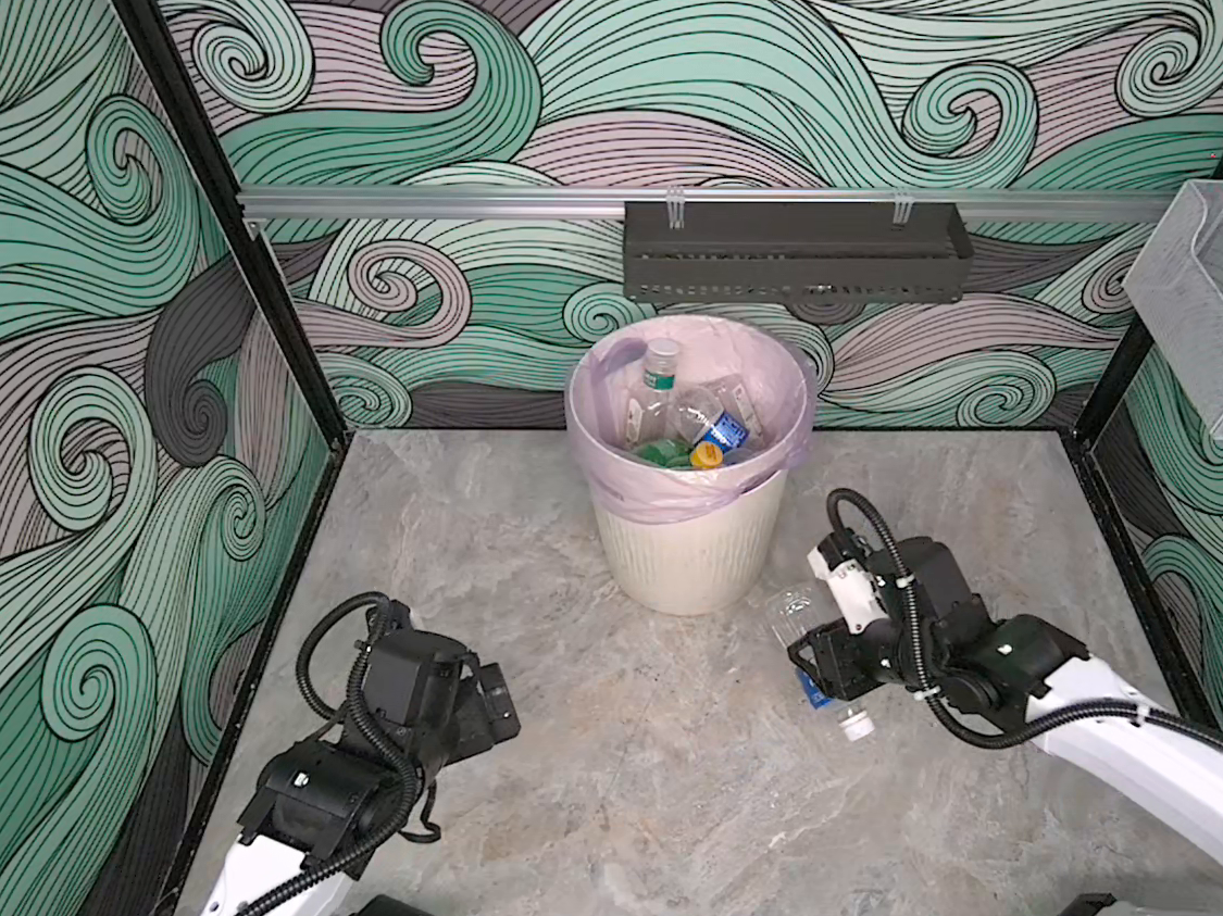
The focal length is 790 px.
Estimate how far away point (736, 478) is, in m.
0.80
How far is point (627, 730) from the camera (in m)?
0.92
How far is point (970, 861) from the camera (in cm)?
83.2
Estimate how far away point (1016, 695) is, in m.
0.55
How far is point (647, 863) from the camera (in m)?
0.83
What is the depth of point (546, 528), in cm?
112.1
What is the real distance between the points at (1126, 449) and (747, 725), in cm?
73.1
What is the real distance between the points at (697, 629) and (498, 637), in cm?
25.4
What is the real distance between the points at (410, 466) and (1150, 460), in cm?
107.9
